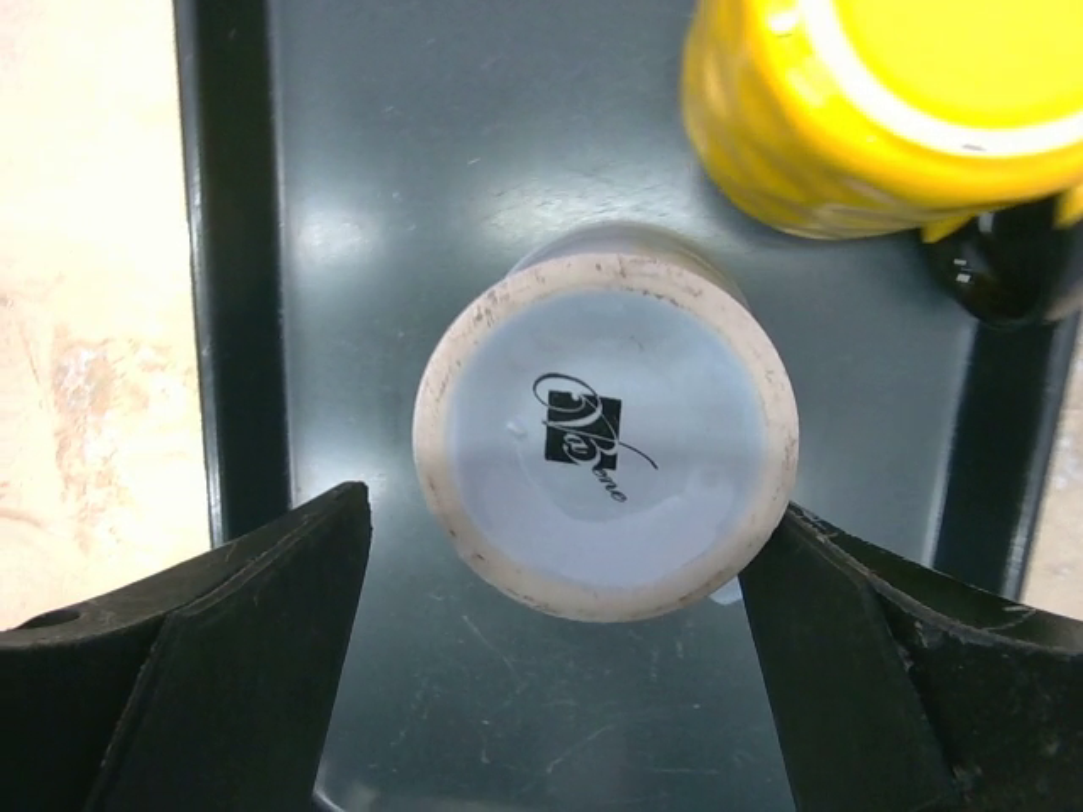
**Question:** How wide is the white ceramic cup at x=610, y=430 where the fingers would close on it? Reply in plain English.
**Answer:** Approximately 6 centimeters.

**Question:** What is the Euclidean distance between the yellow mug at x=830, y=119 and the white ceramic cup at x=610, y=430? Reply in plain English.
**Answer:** Estimated: 6 centimeters.

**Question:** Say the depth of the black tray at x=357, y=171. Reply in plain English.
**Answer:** I'd say 20 centimeters.

